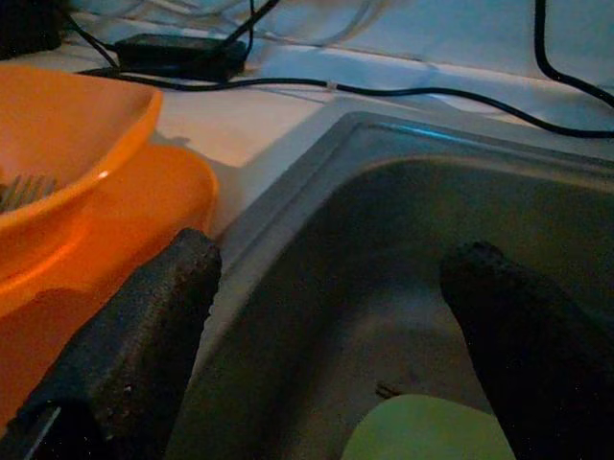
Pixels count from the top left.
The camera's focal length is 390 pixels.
quick q: pixel (218,141) under 39 cm from the cam?

yes

what is distance of pixel (472,140) to the camera
Use cm. Just the number.

31.8

How far is it from pixel (472,140) over to pixel (314,415) in cm? Just the number.

25.4

Which one is closer up, pixel (241,310) or pixel (378,215)?

pixel (241,310)

Which is closer to where the photo was taken from, pixel (219,43) or pixel (380,374)?

pixel (380,374)

Tell me the distance from the viewpoint to pixel (314,415). Use cm. Just the number.

28.7

distance pixel (241,310) and pixel (218,141)
Use cm. Just the number.

17.1

